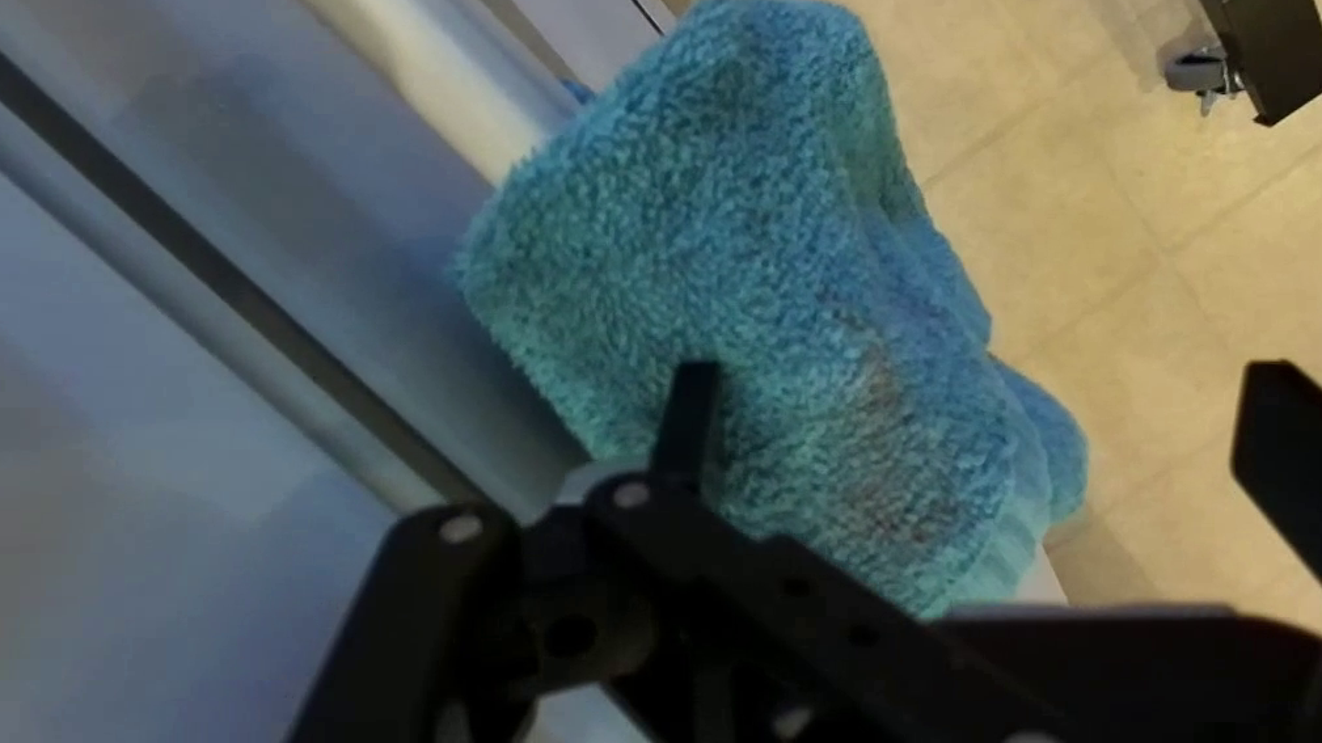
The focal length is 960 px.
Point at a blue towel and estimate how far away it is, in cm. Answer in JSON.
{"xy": [710, 229], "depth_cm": 15.5}
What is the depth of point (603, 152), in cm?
14.9
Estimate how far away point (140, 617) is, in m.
0.100
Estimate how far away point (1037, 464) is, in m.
0.185
